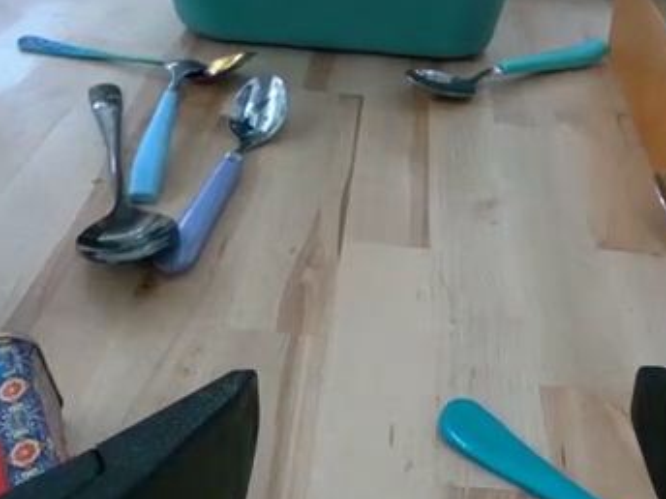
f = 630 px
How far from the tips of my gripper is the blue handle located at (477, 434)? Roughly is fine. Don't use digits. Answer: Thirteen centimetres.
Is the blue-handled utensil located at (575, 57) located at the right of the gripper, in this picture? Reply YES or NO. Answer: YES.
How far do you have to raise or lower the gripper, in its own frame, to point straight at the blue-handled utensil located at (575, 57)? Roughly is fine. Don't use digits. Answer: Up: six centimetres.
